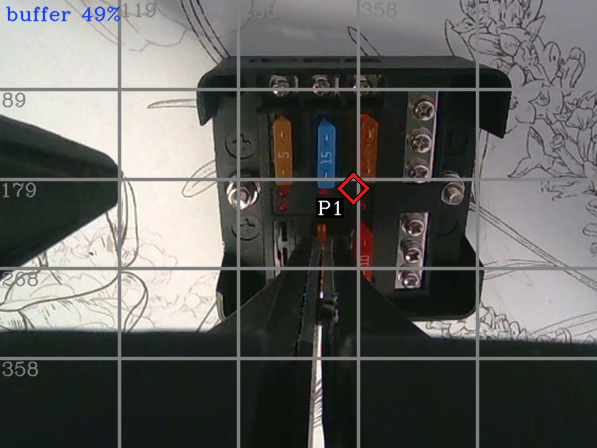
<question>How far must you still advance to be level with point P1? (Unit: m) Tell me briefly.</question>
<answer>It's 0.016 m.</answer>
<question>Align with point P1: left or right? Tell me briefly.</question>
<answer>right</answer>
